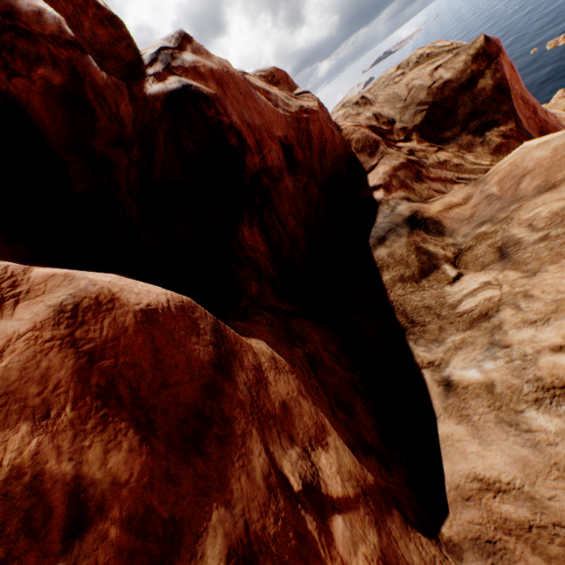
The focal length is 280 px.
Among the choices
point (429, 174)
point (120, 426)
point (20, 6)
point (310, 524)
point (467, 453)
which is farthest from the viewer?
point (429, 174)

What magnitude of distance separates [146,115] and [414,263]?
6239 millimetres

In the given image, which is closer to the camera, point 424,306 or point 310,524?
point 310,524

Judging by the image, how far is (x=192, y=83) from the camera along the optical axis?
5887mm

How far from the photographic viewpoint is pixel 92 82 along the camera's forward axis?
4828mm

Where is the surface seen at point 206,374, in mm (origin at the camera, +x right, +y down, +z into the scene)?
(-754, 911, 2789)

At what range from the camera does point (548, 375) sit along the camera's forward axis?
3393 mm

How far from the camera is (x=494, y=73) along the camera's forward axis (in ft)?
34.4

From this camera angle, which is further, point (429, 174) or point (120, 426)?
point (429, 174)

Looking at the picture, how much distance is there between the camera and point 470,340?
14.9 ft

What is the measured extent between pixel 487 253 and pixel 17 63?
8258 millimetres

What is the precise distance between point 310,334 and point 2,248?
450cm

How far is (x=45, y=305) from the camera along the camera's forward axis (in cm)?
240

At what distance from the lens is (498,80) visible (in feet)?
34.0

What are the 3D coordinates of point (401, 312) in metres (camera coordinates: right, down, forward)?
(2.47, 0.63, 5.88)

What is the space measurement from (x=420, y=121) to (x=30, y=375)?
14.0 meters

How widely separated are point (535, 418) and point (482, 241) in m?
3.57

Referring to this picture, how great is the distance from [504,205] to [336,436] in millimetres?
5641

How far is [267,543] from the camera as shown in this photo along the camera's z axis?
7.16 feet

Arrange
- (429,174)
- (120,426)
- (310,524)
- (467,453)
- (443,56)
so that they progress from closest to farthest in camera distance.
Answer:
(120,426) < (310,524) < (467,453) < (429,174) < (443,56)

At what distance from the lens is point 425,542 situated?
3318 mm

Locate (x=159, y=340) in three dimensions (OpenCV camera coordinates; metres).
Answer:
(-1.11, 0.52, 2.55)

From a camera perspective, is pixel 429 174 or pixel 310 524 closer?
pixel 310 524
